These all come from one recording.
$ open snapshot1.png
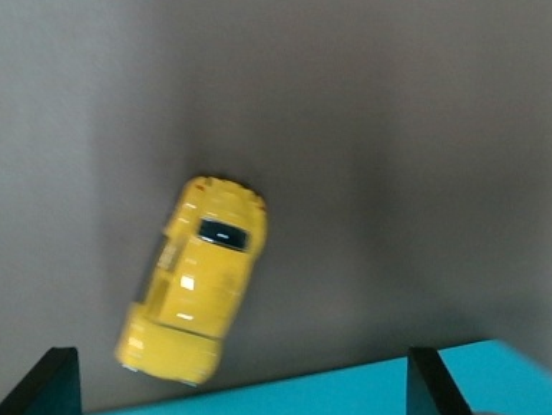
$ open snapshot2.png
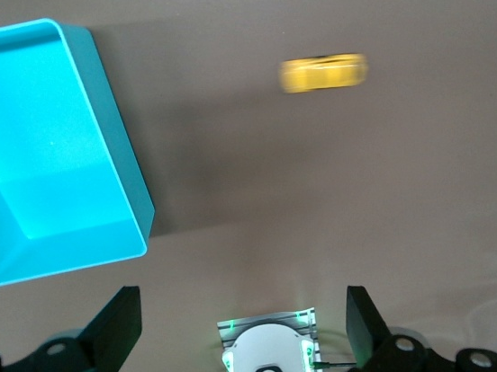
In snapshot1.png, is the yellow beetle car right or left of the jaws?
left
